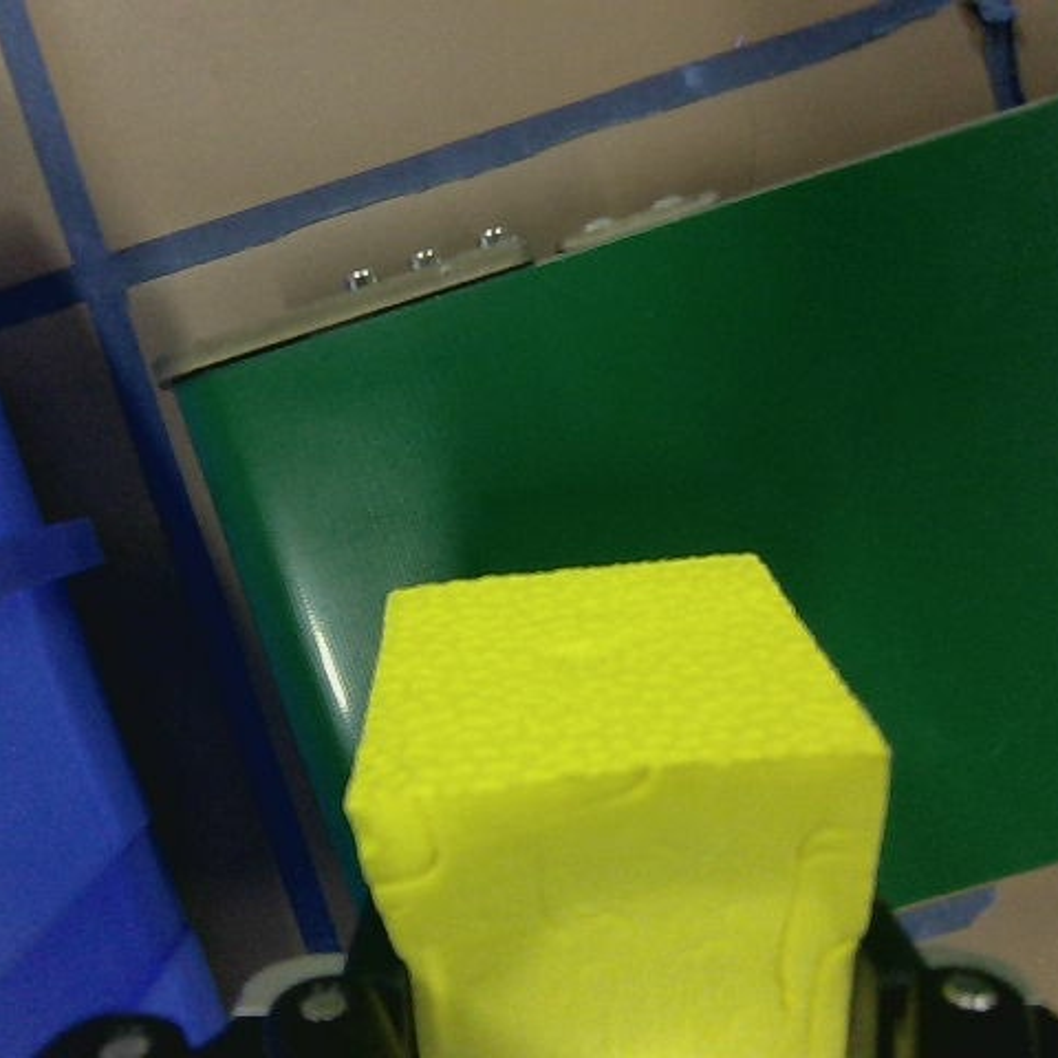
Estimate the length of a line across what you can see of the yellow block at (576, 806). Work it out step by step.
Actual size: about 6.5 cm
Edges: (347, 806), (882, 806)
Size in the image = 882 - 347 = 535 px
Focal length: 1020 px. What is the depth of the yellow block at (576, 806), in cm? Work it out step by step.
Distance = focal length * actual size / size in the image = 1020 * 6.5 / 535 = 12.4 cm
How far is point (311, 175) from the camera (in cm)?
26.7
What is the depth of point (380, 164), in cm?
26.7
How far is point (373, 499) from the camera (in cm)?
20.5
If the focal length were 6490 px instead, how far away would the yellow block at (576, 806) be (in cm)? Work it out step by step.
Distance = focal length * actual size / size in the image = 6490 * 6.5 / 535 = 78.9 cm
